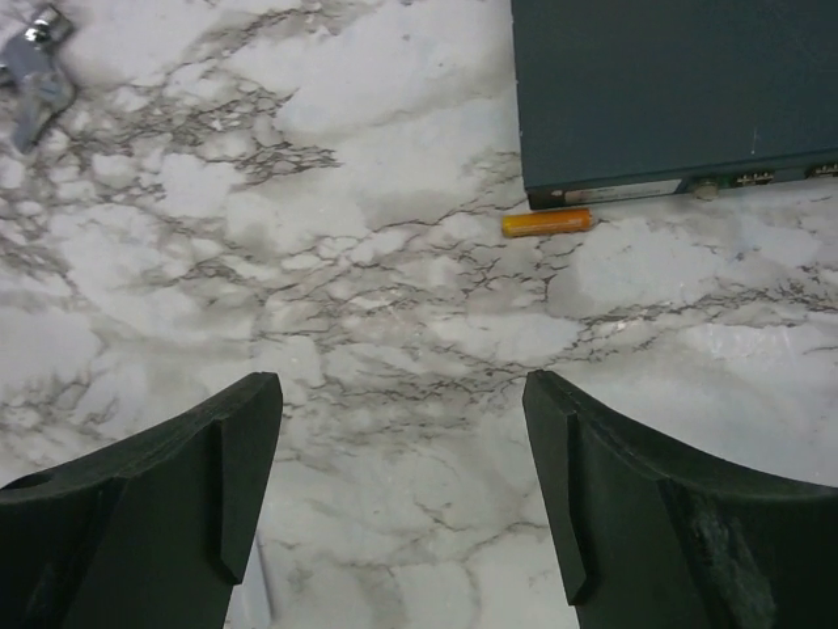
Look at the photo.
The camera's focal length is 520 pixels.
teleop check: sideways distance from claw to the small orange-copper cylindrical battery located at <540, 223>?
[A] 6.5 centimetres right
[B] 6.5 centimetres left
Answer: [A]
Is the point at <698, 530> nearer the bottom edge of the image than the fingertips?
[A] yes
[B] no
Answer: [A]
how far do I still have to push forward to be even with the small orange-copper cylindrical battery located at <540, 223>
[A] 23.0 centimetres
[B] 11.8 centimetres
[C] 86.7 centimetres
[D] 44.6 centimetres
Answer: [B]
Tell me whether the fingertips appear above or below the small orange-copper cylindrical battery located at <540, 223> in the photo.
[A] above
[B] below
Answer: [B]
